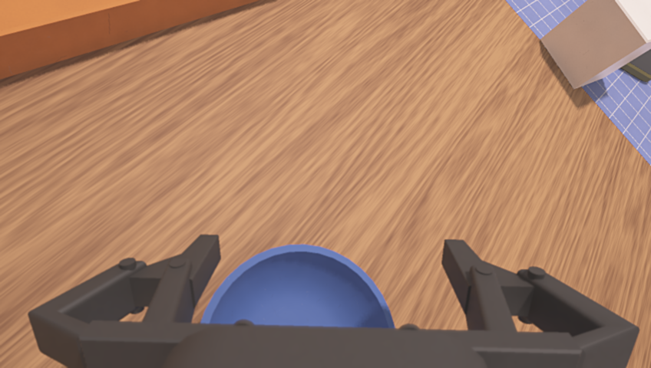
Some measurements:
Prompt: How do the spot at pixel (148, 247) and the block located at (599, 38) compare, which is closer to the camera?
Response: spot at pixel (148, 247)

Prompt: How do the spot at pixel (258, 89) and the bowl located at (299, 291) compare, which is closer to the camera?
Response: bowl located at (299, 291)

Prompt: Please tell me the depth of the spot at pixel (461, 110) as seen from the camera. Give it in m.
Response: 0.266

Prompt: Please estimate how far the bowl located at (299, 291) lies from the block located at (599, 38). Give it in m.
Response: 0.295

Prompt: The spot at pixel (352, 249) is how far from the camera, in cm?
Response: 19.9

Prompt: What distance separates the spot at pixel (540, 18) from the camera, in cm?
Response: 34.6

